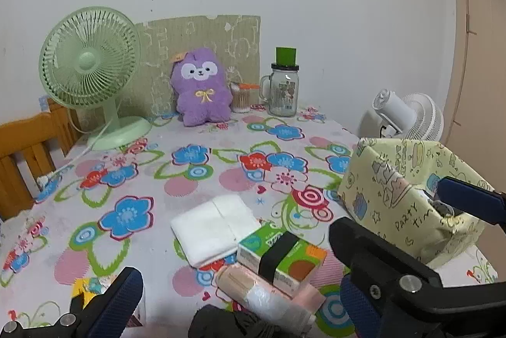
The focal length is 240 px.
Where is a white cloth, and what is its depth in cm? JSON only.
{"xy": [208, 232], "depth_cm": 25.3}
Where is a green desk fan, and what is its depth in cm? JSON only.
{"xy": [90, 57], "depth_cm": 31.3}
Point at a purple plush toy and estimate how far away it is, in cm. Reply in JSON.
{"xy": [199, 81], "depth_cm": 51.5}
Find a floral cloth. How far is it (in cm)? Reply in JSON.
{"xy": [107, 212], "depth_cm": 30.9}
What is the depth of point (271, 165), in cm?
39.8
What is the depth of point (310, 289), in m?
0.211
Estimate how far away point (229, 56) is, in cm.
59.4
